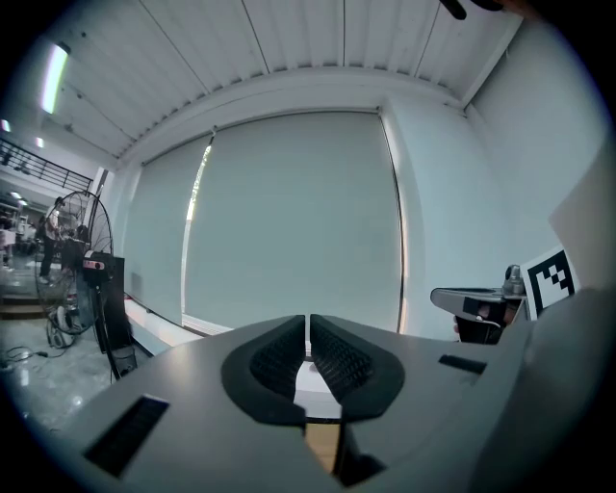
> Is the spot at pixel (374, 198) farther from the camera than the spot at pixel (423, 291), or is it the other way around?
the spot at pixel (374, 198)
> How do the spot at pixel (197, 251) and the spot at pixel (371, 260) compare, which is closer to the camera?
the spot at pixel (371, 260)
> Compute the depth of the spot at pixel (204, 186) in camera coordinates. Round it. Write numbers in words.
one hundred thirty-seven centimetres
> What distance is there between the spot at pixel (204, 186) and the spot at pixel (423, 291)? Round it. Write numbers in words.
two hundred twenty-four centimetres
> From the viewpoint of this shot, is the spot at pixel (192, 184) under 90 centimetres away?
no
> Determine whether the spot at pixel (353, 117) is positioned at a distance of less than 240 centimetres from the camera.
yes
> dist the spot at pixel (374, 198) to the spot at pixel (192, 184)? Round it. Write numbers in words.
two hundred three centimetres
